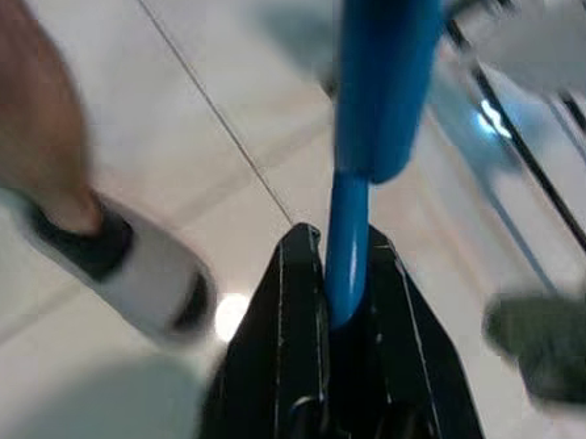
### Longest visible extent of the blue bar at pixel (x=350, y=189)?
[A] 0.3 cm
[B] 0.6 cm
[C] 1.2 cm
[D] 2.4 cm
D

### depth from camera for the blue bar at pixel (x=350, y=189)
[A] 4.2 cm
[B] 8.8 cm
B

